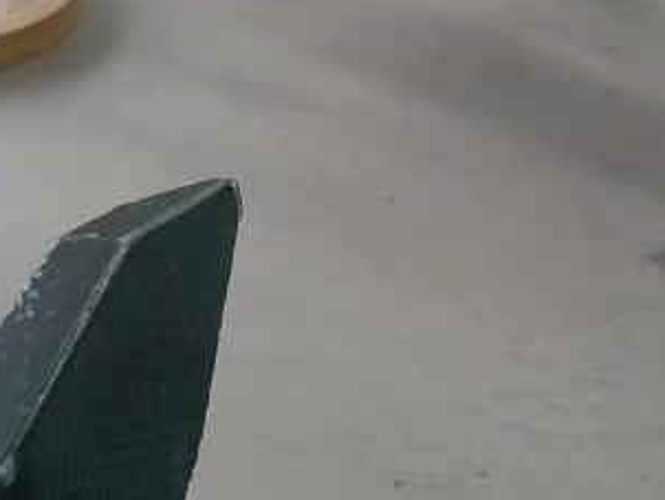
* **shallower of point <302, 269> and point <241, 14>:** Point <302, 269>.
* **shallower of point <644, 479> and point <503, 241>:** Point <644, 479>.
* **shallower of point <448, 25> and point <388, 247>:** Point <388, 247>.
* **real distance point <302, 269> to point <503, 241>:** 6.7 centimeters.
* **lens-to-point <111, 320> distance:** 7.2 centimeters.
* **Euclidean distance point <388, 247> to point <111, 320>:** 18.8 centimeters.
* **3D dist point <644, 479> to point <448, 25>:** 23.5 centimeters.
